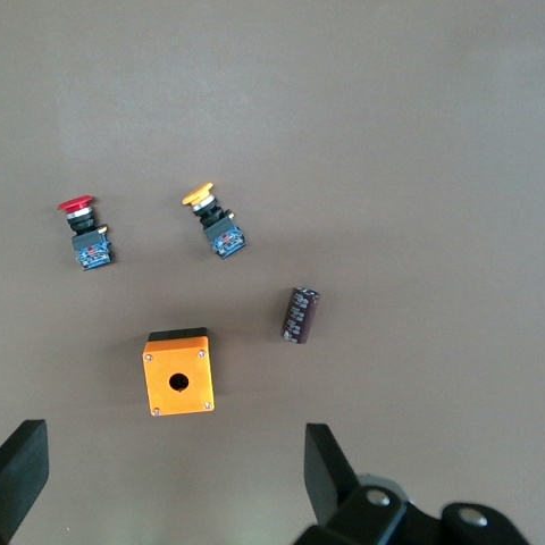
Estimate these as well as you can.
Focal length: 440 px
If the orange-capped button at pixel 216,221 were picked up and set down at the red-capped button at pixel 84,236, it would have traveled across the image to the left.
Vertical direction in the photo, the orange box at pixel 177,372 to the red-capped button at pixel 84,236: up.
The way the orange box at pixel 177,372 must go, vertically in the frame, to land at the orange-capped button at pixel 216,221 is up.
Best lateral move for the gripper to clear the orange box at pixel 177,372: right.
